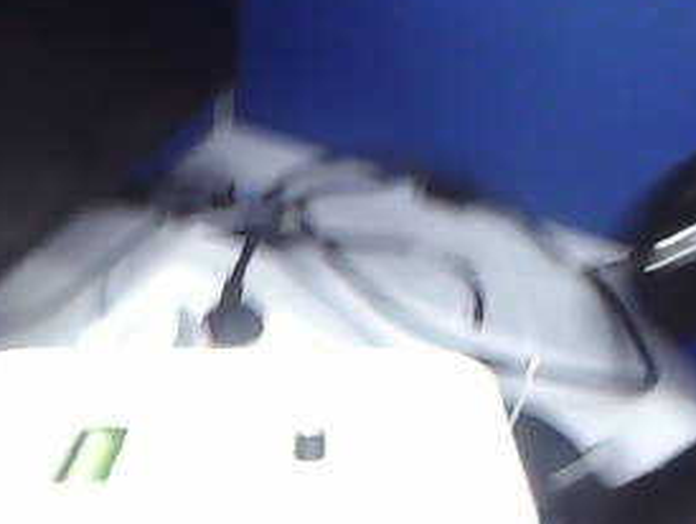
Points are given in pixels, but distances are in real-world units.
How long would a straight line from the spot at pixel column 247, row 204 to the spot at pixel column 649, row 270 be?
approximately 0.581 meters
How far is the spot at pixel column 555, row 120 from me, looking through this camera?
approximately 0.818 meters
Is the spot at pixel column 542, row 413 less than 0.3 meters away from where the picture was taken?
no
The spot at pixel column 87, row 321 is how far from the camera?
approximately 0.723 meters
distance camera the spot at pixel column 529, row 298
approximately 0.808 meters
